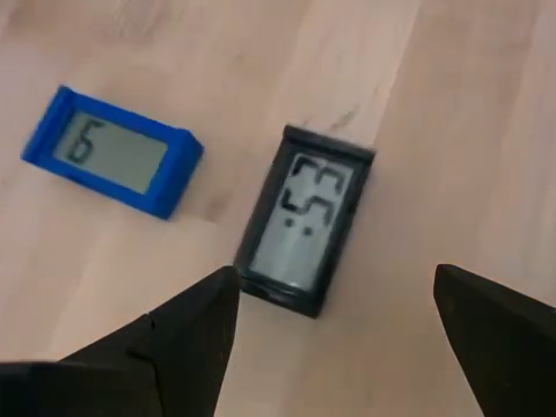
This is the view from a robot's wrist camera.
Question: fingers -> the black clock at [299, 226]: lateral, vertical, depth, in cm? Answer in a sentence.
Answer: 1.1 cm left, 0.5 cm up and 2.8 cm forward to get there.

